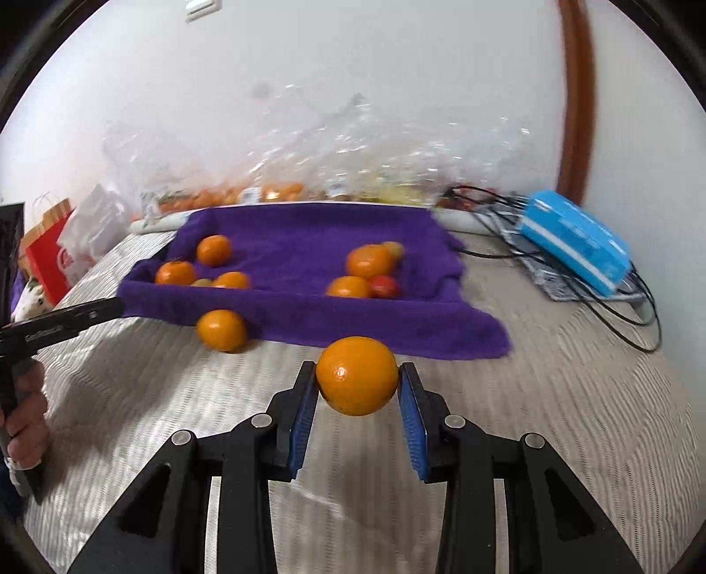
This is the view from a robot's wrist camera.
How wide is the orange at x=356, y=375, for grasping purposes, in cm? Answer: About 3.3 centimetres, judging by the image.
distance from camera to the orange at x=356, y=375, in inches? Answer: Approximately 4.0 inches.
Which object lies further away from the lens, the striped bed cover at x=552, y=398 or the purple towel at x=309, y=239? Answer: Farther: the purple towel
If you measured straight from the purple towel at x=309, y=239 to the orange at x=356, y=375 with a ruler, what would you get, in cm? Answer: That's roughly 26.4 centimetres.
